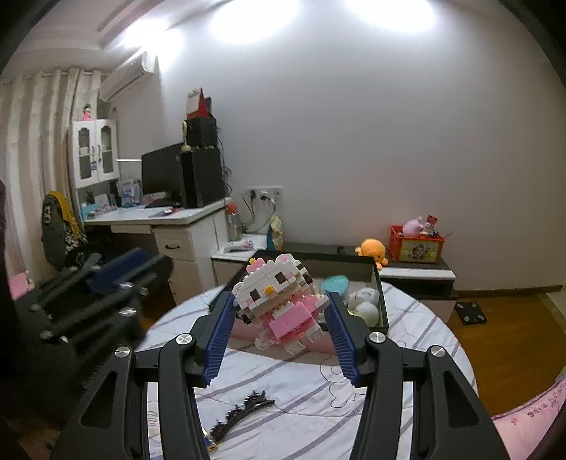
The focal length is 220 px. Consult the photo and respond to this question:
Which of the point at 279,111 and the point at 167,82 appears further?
the point at 167,82

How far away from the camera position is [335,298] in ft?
0.345

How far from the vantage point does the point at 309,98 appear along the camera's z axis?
1120 mm

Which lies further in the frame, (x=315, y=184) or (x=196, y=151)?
(x=315, y=184)

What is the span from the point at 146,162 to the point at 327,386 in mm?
1861

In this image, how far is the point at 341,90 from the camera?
3.426 feet

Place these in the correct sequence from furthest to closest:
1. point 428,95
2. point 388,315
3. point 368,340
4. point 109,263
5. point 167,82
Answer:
point 167,82, point 428,95, point 388,315, point 109,263, point 368,340

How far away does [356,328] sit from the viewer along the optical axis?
3.17 inches

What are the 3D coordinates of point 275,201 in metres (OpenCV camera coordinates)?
(-0.019, -0.278, 1.432)

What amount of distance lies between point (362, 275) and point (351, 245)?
98.4cm

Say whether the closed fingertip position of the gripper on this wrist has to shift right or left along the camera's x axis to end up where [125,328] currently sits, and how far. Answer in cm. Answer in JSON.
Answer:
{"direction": "left", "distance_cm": 7.2}

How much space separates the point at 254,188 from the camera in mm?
1440

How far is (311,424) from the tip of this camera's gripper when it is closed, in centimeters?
17.9

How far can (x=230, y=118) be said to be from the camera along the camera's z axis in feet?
4.273

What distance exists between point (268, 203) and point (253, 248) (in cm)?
33.0

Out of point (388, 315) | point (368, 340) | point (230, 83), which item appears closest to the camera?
point (368, 340)

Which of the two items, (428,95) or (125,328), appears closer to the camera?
(125,328)

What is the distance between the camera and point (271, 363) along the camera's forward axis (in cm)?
27.6

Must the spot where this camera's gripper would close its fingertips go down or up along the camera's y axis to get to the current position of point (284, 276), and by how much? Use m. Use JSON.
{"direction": "up", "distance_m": 0.020}

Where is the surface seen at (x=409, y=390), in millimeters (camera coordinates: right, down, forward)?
(167, 189, 193)

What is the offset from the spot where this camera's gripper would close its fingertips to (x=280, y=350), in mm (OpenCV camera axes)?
(2, 124, 169)

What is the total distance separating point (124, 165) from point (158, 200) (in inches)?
29.82

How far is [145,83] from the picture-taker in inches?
53.61

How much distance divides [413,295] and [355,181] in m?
0.752

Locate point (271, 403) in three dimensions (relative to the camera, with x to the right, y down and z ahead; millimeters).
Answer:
(-8, 194, 212)

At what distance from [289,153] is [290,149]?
1.09 inches

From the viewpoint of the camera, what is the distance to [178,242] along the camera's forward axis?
1.121 m
